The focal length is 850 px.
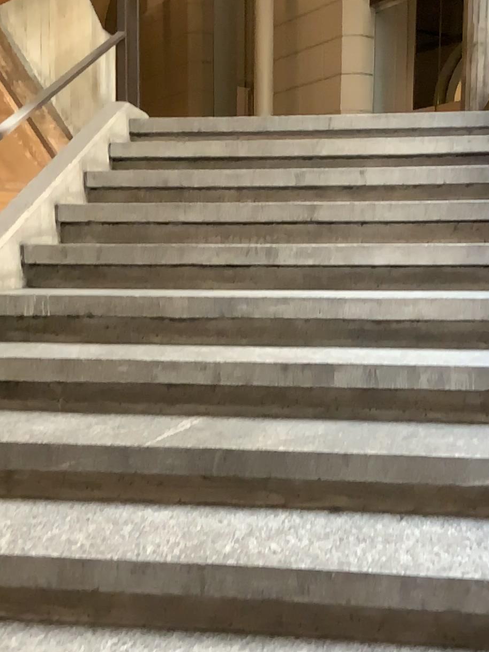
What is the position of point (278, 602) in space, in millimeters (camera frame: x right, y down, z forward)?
(64, 519, 1590)

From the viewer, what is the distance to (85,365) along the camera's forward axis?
7.77 ft

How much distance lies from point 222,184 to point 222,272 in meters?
0.76

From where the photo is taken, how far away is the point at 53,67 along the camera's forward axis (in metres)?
3.71

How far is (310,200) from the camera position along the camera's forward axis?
3.41m

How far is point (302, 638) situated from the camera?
1.59 metres

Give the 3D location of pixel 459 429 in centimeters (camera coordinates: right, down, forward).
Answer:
(52, 25, 204)

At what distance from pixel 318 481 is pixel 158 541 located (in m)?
0.41

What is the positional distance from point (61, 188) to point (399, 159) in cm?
142

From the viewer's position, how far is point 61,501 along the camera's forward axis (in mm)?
1959

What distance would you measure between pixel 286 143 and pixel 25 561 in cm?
261

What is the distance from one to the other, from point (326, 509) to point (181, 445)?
364 millimetres

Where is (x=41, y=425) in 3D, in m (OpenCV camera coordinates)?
(-0.49, 0.24, 2.10)

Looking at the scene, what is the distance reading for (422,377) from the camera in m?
2.22

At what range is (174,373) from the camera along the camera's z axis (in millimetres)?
2322

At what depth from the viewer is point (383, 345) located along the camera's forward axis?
239cm

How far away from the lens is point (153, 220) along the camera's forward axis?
3.34 metres
